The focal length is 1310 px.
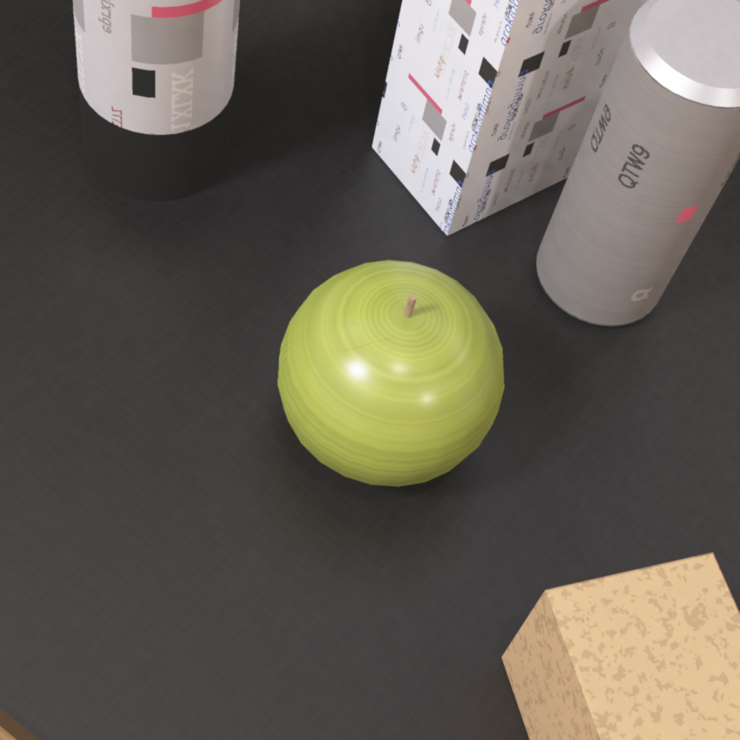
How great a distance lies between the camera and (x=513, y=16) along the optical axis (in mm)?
439

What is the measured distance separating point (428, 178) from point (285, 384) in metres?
0.133

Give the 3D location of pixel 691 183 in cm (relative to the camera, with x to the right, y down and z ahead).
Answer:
(11.1, -6.4, 44.9)

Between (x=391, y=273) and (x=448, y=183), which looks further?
(x=448, y=183)

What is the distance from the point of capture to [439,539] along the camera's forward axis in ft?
1.530

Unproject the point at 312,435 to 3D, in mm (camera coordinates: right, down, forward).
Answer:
(-19, 22, 437)

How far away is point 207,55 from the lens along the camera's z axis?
0.471 meters

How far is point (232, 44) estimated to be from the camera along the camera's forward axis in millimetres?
485

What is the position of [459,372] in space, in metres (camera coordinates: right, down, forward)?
(0.029, 0.001, 0.426)

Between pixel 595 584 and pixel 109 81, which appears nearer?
pixel 595 584

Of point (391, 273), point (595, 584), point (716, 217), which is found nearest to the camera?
point (595, 584)

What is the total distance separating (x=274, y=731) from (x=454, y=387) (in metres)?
0.126

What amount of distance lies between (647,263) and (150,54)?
19.6 centimetres

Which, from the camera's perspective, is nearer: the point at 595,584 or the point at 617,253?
the point at 595,584

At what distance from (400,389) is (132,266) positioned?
145 millimetres

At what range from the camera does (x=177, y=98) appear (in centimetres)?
48.1

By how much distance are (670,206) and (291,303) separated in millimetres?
150

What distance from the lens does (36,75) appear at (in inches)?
21.88

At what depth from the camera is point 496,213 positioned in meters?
0.551

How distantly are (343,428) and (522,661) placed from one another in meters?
0.096

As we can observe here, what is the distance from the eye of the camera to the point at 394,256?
1.743 ft

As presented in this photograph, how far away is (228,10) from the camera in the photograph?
46.4cm

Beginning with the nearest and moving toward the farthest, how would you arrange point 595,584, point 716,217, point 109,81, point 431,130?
1. point 595,584
2. point 109,81
3. point 431,130
4. point 716,217
